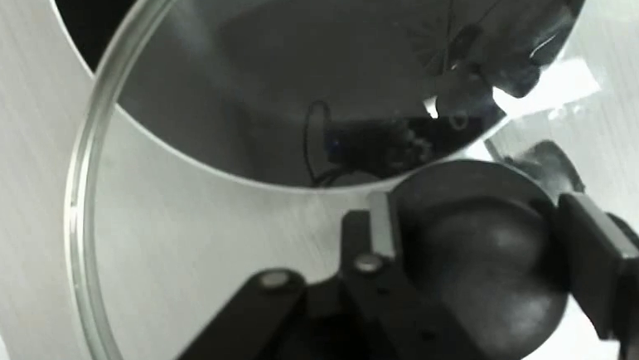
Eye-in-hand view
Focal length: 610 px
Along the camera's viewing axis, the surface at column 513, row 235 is 0.152 m out.
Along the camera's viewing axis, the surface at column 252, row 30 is 0.206 m out.
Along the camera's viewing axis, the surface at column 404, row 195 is 0.169 m out.
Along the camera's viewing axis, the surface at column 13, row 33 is 0.407 m out.
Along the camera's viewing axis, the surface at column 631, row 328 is 0.126 m out.
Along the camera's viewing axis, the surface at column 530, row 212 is 0.157 m out.
